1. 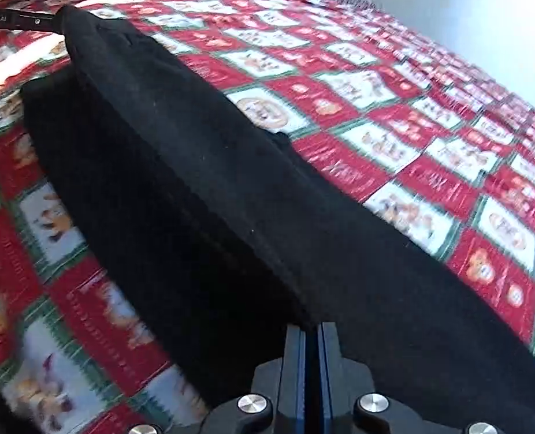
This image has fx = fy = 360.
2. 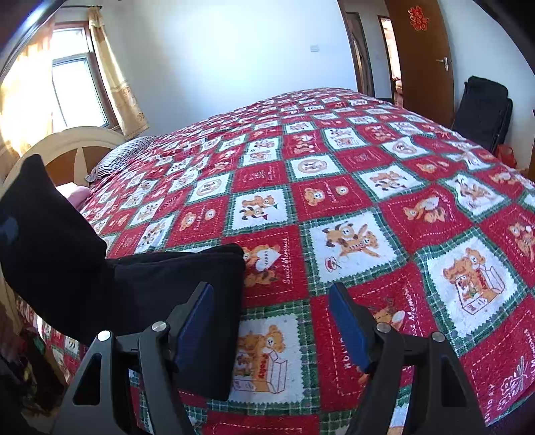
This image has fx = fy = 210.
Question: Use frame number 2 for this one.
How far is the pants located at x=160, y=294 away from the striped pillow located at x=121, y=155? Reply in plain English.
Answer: 144.2 cm

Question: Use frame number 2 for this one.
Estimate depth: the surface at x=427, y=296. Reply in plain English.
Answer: Roughly 11.3 cm.

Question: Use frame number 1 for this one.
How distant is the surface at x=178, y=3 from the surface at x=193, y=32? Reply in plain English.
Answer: Around 20.7 cm, point to point.

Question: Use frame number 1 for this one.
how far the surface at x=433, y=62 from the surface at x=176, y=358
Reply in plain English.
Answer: Somewhere around 97.3 cm.

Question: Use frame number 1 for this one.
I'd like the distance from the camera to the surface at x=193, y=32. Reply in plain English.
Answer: Estimated at 47.9 cm.

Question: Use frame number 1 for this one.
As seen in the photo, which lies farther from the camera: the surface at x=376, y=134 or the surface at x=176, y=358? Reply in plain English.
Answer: The surface at x=376, y=134 is the more distant one.

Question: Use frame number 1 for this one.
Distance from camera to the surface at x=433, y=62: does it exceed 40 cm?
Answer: Yes.

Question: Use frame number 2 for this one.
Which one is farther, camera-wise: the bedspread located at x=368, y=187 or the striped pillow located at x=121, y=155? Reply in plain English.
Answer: The striped pillow.

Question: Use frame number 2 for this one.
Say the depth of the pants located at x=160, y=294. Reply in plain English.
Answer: It's 17.7 cm away.

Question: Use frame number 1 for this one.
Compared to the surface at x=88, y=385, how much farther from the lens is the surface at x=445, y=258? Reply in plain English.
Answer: The surface at x=445, y=258 sits 10.0 cm further back.

